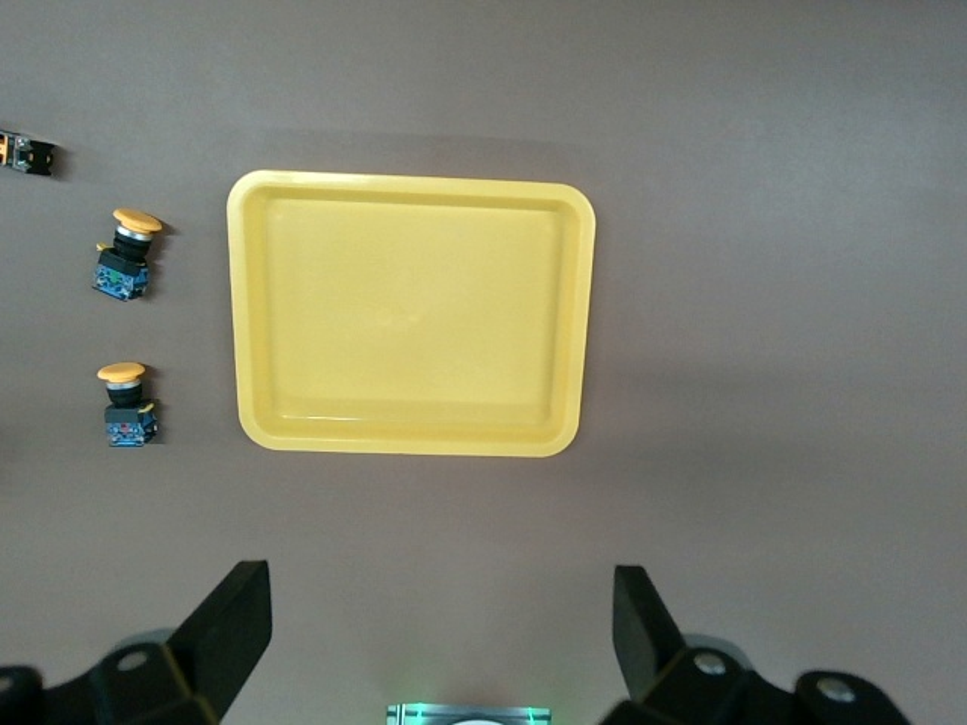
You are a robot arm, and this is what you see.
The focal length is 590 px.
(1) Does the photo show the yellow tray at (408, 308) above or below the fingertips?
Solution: above
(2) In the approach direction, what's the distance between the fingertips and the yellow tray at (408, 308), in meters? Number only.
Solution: 0.42
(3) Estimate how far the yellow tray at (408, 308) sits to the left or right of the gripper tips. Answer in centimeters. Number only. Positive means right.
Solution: -6
